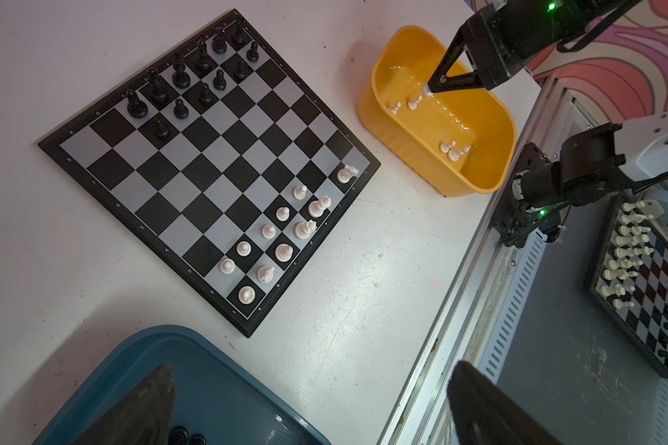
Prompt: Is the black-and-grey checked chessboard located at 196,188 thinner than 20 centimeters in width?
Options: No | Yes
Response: No

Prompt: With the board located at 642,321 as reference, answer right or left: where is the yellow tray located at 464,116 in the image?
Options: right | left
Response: left

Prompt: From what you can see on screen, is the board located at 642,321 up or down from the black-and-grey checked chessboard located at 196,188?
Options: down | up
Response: down

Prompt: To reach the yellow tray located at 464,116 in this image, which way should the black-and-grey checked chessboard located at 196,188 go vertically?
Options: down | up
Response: up

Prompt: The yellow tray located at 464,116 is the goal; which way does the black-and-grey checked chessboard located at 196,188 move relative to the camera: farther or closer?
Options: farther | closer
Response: farther

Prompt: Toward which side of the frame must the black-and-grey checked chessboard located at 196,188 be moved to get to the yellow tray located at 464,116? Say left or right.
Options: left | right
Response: right

